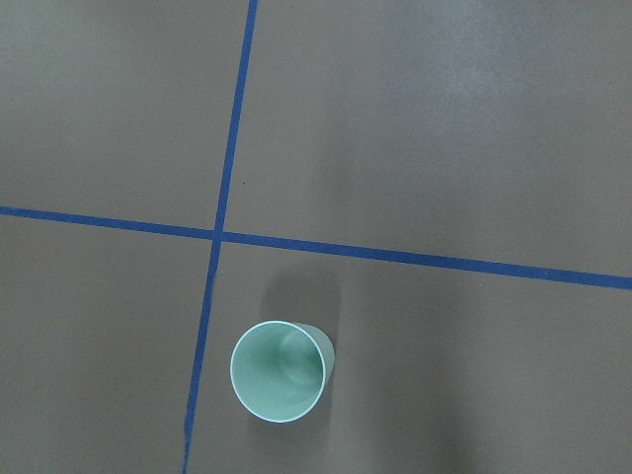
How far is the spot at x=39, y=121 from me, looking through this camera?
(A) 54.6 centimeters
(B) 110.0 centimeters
(A) 54.6 centimeters
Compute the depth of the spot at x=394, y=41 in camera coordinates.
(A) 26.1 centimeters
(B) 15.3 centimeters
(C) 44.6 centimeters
(C) 44.6 centimeters
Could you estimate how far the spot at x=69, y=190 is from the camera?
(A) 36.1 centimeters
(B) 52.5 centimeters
(B) 52.5 centimeters
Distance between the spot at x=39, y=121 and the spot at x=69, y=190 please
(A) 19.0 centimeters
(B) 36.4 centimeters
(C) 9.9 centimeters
(C) 9.9 centimeters
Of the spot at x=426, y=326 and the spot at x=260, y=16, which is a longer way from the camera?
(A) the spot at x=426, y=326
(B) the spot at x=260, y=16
(B) the spot at x=260, y=16
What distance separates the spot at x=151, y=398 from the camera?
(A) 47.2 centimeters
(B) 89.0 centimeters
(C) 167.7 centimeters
(A) 47.2 centimeters
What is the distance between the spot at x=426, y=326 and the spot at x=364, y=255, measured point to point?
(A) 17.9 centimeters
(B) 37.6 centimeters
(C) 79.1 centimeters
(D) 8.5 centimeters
(D) 8.5 centimeters
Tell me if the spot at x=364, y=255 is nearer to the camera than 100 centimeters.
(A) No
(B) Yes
(B) Yes
